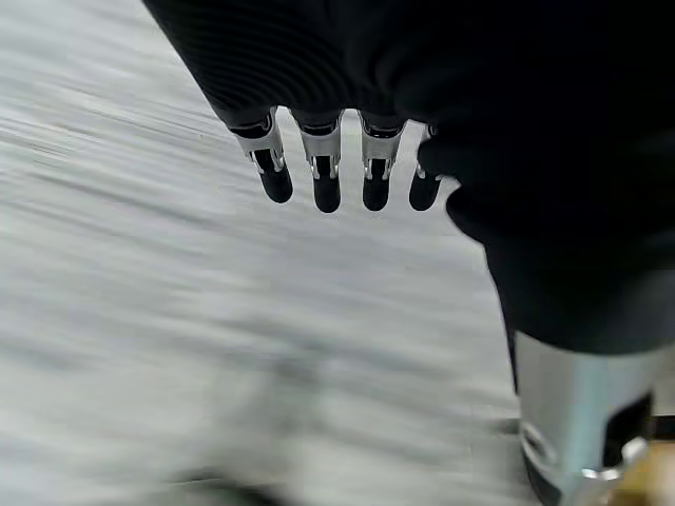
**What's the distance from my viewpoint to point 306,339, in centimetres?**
Point 306,339 sits about 45.9 cm away.

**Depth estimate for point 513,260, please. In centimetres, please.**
It's roughly 6.0 cm from the lens.

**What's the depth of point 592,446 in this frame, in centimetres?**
That's 6.5 cm.

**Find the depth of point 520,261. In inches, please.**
The depth is 2.3 in.

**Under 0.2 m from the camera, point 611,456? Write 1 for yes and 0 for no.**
1

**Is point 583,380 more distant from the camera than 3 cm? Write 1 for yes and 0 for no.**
1

